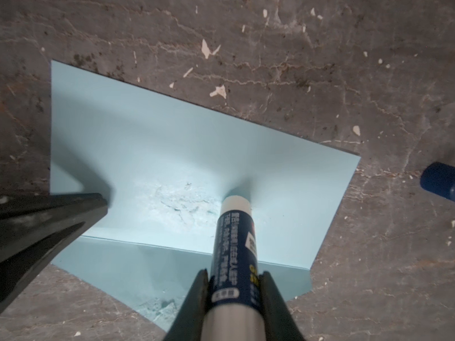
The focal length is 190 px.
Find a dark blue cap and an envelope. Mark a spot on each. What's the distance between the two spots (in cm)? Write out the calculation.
Dark blue cap: at (453, 182), depth ≈ 15.3 cm
Envelope: at (163, 154), depth ≈ 13.5 cm
Offset across the image ≈ 22.6 cm
Depth offset = 15.3 - 13.5 = 1.8 cm
Total distance = √(offset across the image² + depth offset²) = √(22.6² + 1.8²) = 22.7 cm
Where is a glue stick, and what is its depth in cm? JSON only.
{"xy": [233, 317], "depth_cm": 6.4}
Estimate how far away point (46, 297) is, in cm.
15.7
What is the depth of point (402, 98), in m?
0.149
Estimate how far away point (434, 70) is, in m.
0.146
